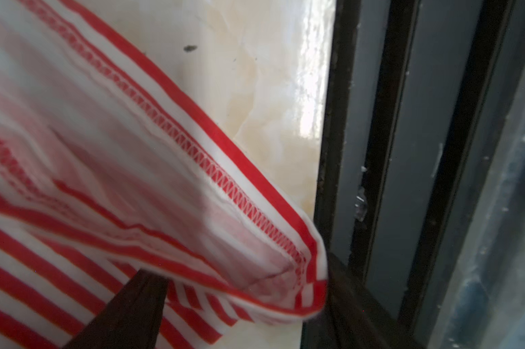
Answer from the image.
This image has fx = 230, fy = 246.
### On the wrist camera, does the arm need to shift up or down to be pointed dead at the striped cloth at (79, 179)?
up

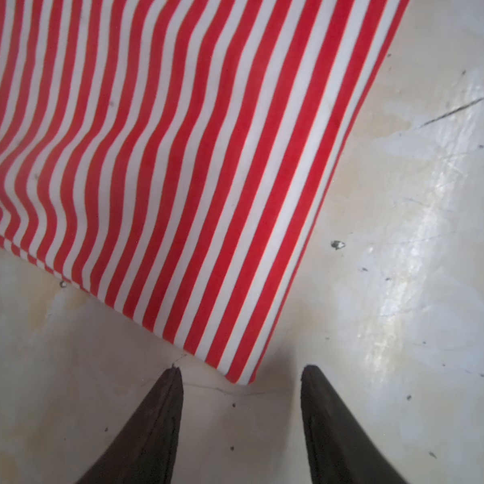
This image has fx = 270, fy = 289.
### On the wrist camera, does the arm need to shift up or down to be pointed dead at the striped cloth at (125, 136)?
up

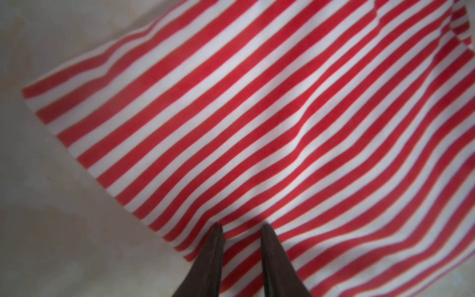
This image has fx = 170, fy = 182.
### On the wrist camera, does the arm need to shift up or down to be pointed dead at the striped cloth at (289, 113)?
up

